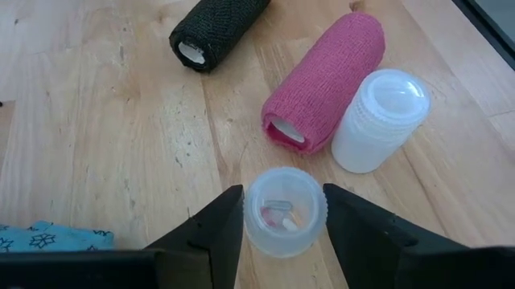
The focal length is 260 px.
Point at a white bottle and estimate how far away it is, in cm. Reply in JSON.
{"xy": [378, 120], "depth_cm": 11.6}
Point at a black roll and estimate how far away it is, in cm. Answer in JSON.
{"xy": [217, 24], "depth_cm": 18.2}
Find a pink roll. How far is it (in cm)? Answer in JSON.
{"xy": [326, 80], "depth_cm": 15.3}
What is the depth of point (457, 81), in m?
0.193
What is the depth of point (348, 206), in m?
0.082
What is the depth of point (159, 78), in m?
0.201
